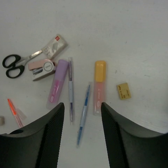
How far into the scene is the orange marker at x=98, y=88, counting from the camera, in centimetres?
roughly 29.0 centimetres

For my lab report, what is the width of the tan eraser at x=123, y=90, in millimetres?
roughly 23 millimetres

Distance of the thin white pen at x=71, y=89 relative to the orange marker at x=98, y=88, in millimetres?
roughly 63 millimetres

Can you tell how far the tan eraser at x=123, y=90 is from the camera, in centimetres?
roughly 28.1 centimetres

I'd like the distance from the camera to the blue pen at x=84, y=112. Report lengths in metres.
roughly 0.307 metres

